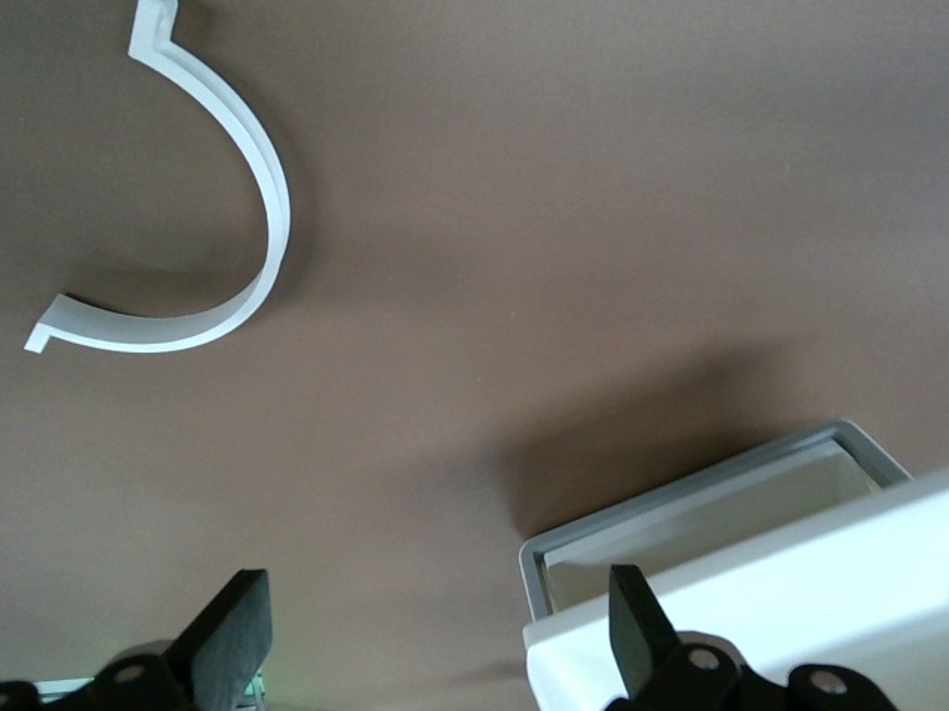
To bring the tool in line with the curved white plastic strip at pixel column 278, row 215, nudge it left.
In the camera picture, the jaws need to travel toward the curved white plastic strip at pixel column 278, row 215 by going up.
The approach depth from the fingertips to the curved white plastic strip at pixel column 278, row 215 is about 13 centimetres.
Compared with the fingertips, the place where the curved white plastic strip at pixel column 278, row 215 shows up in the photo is higher.
